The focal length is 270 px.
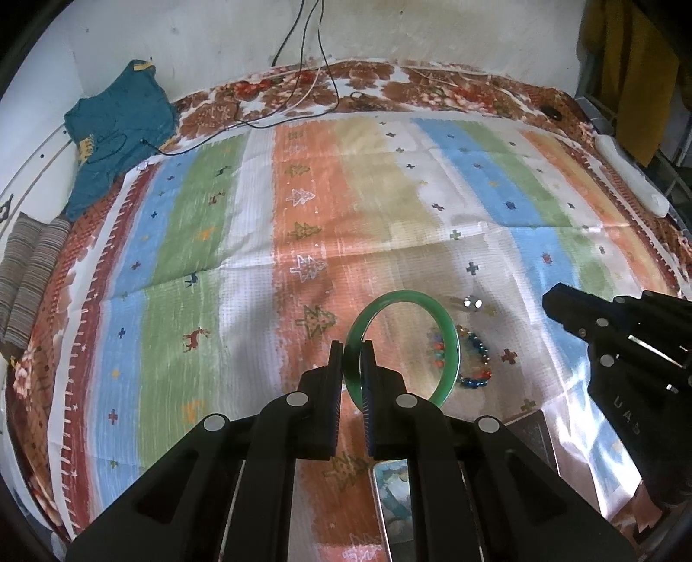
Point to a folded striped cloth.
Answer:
(29, 276)

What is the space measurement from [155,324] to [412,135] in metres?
0.55

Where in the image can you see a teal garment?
(116, 130)

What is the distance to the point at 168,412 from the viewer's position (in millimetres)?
200

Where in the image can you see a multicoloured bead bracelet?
(478,361)

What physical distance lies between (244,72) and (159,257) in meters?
0.74

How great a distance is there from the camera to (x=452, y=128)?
1.669 feet

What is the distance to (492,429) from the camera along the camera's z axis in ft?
0.20

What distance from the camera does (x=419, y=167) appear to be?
406 millimetres

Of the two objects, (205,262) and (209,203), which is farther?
(209,203)

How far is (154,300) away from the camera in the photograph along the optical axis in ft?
0.89

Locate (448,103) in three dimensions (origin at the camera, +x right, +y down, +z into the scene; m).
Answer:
(0.280, -0.525, 0.597)

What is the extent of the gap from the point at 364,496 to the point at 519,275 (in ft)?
0.98

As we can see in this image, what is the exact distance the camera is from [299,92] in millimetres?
583

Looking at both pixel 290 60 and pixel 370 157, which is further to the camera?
pixel 290 60

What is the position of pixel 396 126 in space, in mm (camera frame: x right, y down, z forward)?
(98, -343, 493)

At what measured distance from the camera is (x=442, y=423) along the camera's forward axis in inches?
2.62

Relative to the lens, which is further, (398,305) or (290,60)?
(290,60)

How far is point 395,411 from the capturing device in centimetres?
7.4

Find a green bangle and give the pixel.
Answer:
[449, 341]

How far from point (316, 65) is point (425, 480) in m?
0.96

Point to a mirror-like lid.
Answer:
[392, 498]

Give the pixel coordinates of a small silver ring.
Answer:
(472, 303)
